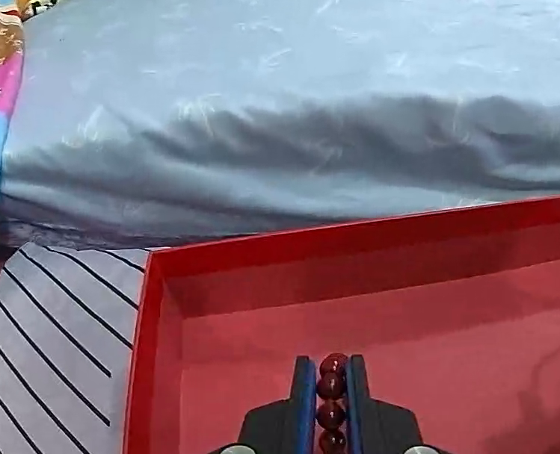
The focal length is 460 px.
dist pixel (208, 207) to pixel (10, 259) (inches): 6.2
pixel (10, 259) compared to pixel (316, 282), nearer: pixel (316, 282)
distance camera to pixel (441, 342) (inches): 7.8
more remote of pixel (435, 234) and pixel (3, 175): pixel (3, 175)
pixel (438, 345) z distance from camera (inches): 7.8
